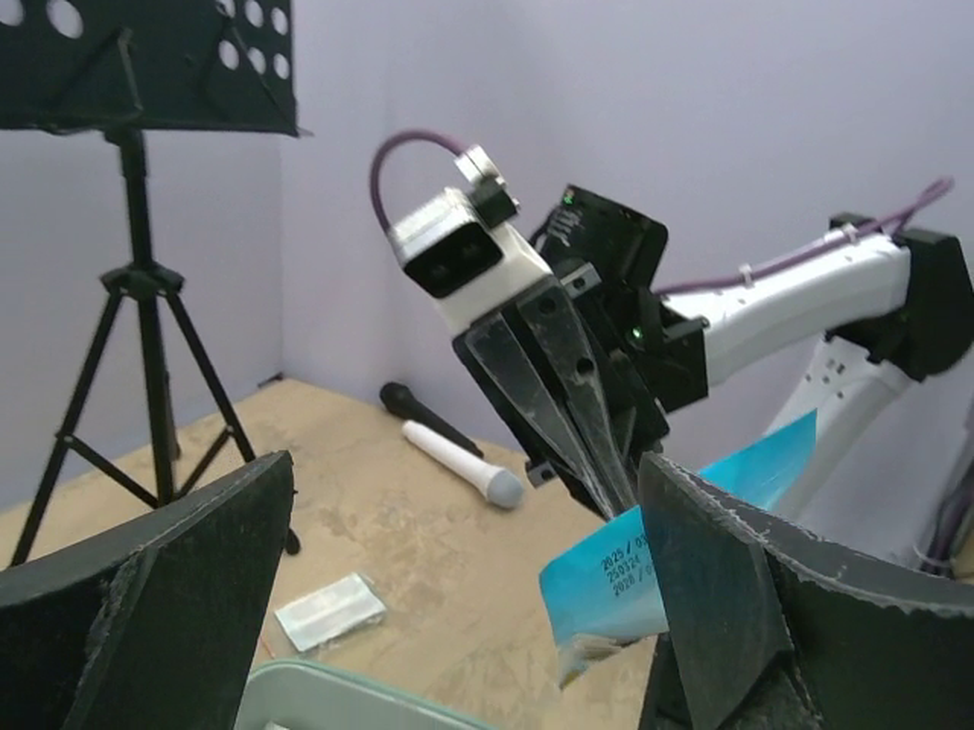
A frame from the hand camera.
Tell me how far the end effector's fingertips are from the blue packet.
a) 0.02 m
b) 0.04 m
b
